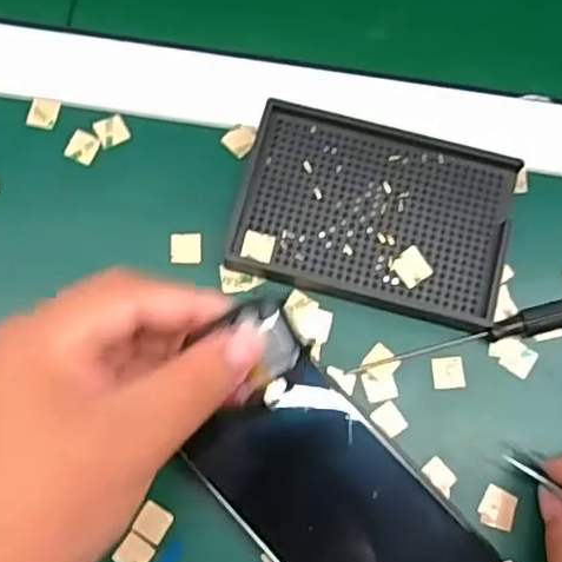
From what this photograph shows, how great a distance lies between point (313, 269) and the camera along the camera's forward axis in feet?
1.203

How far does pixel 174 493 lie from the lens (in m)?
0.353

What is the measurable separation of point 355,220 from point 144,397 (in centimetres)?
16.4

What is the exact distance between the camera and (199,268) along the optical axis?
0.382 metres

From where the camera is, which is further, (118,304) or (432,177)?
(432,177)

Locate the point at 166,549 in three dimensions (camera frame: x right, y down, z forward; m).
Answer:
(-0.055, 0.129, 0.350)

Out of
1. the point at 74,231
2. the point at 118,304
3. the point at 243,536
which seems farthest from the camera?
the point at 74,231

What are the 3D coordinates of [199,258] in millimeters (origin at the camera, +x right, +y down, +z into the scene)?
(-43, -12, 383)

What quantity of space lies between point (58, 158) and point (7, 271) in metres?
0.067

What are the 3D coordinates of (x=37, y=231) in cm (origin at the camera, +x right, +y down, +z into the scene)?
(-12.9, -2.6, 38.5)

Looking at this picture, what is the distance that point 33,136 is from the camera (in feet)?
1.305

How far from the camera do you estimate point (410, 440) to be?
14.15 inches

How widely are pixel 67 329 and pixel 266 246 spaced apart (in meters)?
0.137

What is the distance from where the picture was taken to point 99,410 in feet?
0.799

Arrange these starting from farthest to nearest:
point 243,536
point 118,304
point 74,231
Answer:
1. point 74,231
2. point 243,536
3. point 118,304

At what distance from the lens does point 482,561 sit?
0.338m

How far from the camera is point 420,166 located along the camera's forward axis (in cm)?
37.7

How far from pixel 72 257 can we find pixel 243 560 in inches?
6.90

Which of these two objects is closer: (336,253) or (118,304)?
(118,304)

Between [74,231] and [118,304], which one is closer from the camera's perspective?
[118,304]

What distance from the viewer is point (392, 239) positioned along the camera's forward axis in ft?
1.211

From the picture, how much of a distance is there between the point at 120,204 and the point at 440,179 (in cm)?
17.0

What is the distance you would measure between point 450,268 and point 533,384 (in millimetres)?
73
